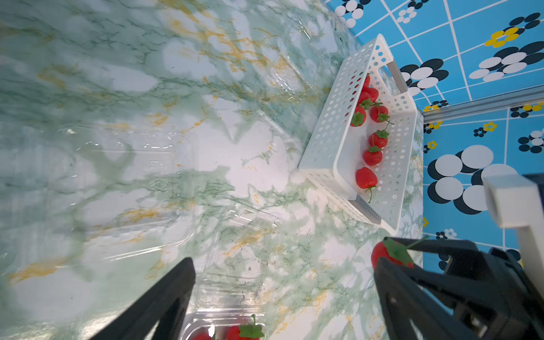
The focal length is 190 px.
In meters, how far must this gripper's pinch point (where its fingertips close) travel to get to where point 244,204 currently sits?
0.17

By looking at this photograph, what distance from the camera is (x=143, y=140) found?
193mm

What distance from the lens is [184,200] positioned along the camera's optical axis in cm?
21.2

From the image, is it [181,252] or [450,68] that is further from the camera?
[450,68]

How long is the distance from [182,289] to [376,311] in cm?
51.7

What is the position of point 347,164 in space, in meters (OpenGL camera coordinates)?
(0.141, -0.009, -0.404)

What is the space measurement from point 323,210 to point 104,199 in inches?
11.98

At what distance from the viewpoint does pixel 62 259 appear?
6.14 inches

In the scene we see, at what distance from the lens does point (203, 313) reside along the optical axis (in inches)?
8.55

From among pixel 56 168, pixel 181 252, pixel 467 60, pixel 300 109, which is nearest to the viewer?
pixel 56 168

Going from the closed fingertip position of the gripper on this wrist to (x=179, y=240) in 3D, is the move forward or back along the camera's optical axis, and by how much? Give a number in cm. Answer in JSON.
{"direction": "forward", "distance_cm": 11.2}

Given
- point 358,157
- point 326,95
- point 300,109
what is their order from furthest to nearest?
point 358,157 → point 326,95 → point 300,109

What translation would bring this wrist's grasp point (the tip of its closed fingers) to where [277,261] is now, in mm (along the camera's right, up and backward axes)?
(-5, -90, -187)

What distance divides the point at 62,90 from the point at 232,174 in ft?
0.55

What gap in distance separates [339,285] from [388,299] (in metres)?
0.33

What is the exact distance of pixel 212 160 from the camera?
9.19 inches

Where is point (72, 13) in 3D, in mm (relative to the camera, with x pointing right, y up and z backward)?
(-185, 120, -167)

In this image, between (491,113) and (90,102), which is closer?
(90,102)

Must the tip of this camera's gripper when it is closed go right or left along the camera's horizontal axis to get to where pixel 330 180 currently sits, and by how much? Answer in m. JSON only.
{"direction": "right", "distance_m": 0.072}

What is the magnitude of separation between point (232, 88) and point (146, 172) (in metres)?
0.14

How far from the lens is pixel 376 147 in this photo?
42.5 centimetres

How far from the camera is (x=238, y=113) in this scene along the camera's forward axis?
259mm

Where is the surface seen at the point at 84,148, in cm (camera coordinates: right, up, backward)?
(-17.3, 1.0, -16.7)

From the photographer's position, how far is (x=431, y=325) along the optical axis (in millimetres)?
61

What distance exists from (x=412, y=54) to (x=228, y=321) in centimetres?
69.1

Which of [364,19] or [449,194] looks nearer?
[364,19]

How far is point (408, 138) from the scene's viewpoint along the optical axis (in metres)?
0.43
